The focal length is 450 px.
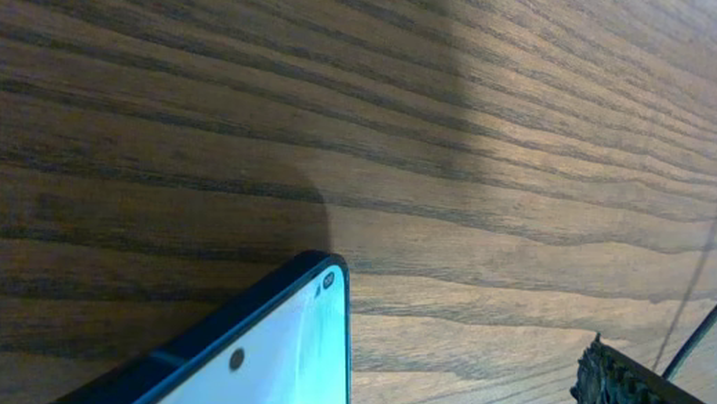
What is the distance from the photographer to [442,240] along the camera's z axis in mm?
131

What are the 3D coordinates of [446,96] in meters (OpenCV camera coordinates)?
(0.024, -0.028, 0.120)

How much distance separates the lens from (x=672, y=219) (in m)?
0.207

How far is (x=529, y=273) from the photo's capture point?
15.7cm

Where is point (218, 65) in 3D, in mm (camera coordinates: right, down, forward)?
(-27, -27, 90)

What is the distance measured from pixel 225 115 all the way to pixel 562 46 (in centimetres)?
10.9

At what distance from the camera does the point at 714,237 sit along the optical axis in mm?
241

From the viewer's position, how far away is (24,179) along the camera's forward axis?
7.8cm

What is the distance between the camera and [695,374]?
0.894 feet

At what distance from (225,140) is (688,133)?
20.9cm

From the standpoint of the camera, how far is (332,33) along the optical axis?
100 millimetres

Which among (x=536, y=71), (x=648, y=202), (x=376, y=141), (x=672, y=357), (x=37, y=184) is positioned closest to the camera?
(x=37, y=184)

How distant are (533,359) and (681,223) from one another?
116mm

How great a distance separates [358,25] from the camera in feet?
0.338

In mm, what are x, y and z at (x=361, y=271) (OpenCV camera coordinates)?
(1, 18, 118)

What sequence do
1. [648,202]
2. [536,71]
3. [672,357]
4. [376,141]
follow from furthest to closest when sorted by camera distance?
[672,357]
[648,202]
[536,71]
[376,141]

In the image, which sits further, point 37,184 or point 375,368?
point 375,368

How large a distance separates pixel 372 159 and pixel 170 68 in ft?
0.161

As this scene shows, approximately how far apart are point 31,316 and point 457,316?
0.109 m

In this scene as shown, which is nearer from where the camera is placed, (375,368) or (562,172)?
(375,368)

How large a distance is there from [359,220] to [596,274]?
0.122 m

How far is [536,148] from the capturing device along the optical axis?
144mm

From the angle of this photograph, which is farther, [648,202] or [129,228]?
[648,202]
